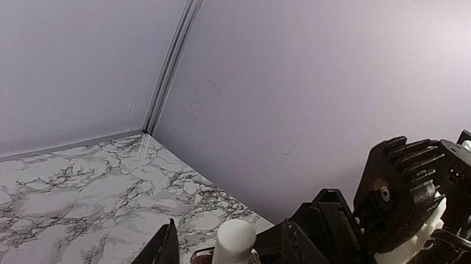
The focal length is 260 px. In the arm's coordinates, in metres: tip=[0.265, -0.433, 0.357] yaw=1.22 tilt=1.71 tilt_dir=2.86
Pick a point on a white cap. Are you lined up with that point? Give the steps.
White cap: at (236, 236)
Going straight down, the gripper lands at: (229, 236)
Error right in the image ≈ 0.003 m
Error up in the image ≈ 0.001 m
Image right, in the arm's axes = (cos(yaw), sin(yaw)) = (cos(1.22), sin(1.22)) = (0.344, 0.939)
Image up, in the arm's axes = (-sin(yaw), cos(yaw)) = (-0.939, 0.344)
Move = error right × image right + error up × image up = 0.003 × (0.344, 0.939) + 0.001 × (-0.939, 0.344) = (0.000, 0.003) m
Goal = tip + move = (0.265, -0.433) + (0.000, 0.003) = (0.265, -0.430) m
Length of the move = √(0.000² + 0.003²) = 0.003 m
Lined up (within 0.02 m)? 0.003 < 0.02, so yes
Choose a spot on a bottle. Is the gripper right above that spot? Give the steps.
Bottle: at (233, 261)
Going straight down, the gripper lands at: (229, 236)
Error right in the image ≈ 0.007 m
Error up in the image ≈ -0.003 m
Image right, in the arm's axes = (cos(yaw), sin(yaw)) = (cos(1.22), sin(1.22)) = (0.344, 0.939)
Image up, in the arm's axes = (-sin(yaw), cos(yaw)) = (-0.939, 0.344)
Move = error right × image right + error up × image up = 0.007 × (0.344, 0.939) + (-0.003) × (-0.939, 0.344) = (0.005, 0.006) m
Goal = tip + move = (0.265, -0.433) + (0.005, 0.006) = (0.270, -0.427) m
Length of the move = √(0.005² + 0.006²) = 0.008 m
Lined up (within 0.02 m)? 0.008 < 0.02, so yes
